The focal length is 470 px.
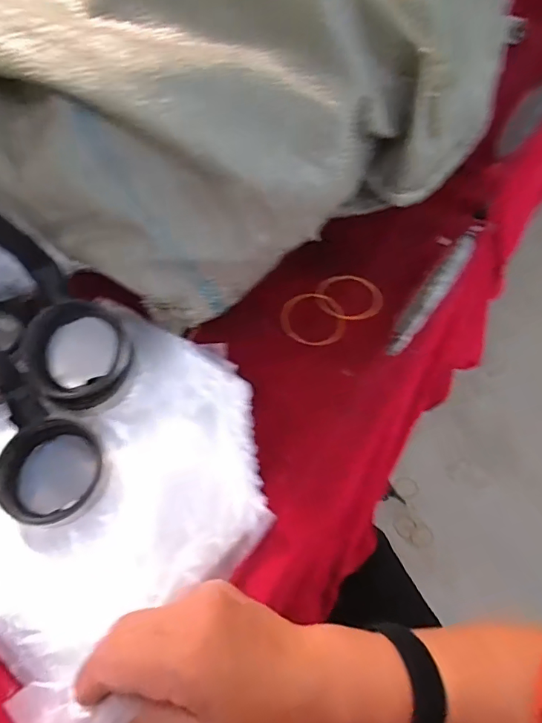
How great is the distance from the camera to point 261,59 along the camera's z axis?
300mm

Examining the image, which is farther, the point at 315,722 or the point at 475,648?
the point at 475,648

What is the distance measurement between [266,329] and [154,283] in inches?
3.88

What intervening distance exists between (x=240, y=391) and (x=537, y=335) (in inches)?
46.92

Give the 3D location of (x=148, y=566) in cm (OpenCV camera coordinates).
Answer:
(-7.6, 12.7, 28.9)

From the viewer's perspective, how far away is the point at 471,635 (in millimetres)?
285

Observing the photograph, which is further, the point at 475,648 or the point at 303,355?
the point at 303,355

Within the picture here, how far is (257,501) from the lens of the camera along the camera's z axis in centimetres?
30.5

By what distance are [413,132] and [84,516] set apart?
346mm

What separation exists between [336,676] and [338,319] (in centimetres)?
24.4

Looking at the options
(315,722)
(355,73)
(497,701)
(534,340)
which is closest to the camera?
(315,722)

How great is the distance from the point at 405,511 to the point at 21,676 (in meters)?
0.839

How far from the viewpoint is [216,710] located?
209mm

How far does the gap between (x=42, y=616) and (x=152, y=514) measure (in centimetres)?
8.4

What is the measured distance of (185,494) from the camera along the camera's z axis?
0.308 meters

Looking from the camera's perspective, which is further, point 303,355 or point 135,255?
point 303,355

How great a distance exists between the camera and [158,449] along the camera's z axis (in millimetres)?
323

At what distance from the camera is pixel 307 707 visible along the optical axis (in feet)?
0.749

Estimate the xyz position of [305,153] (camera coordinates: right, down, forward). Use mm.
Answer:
(22, -134, 300)

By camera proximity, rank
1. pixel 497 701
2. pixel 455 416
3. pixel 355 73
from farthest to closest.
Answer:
pixel 455 416, pixel 355 73, pixel 497 701

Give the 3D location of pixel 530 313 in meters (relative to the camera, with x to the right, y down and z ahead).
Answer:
(0.673, -0.124, 1.207)

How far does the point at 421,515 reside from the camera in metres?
0.981

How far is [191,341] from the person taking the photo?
0.371 meters
